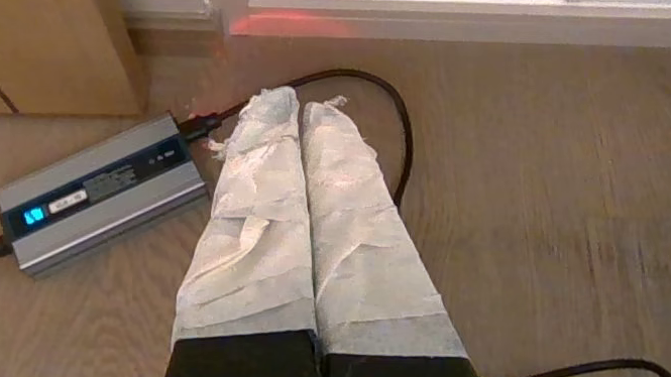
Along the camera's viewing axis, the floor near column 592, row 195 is 821 millimetres out.
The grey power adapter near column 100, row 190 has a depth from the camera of 718 millimetres.
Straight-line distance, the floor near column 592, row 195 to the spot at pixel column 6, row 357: 696 millimetres.
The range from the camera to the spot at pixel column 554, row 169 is 828 millimetres.
